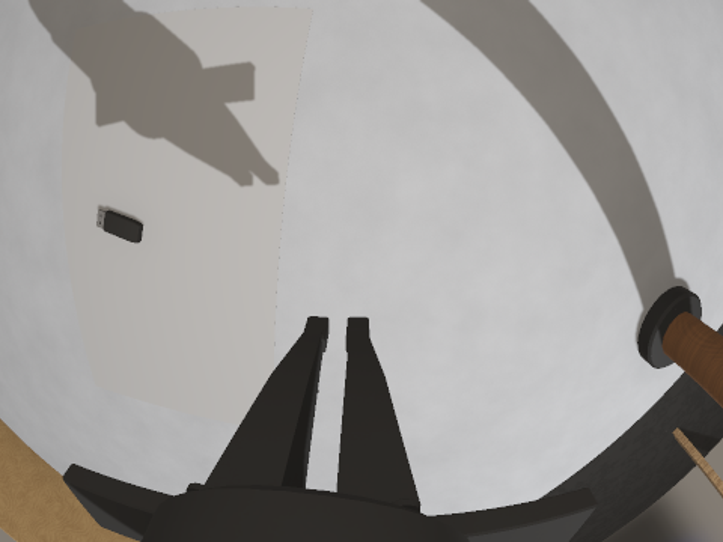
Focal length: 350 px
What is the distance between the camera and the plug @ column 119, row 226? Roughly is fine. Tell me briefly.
222 millimeters.
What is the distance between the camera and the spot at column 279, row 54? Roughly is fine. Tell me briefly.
192 millimeters.
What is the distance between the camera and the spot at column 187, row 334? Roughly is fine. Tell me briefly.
262 millimeters.
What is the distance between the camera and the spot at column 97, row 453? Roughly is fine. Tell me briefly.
333 millimeters.
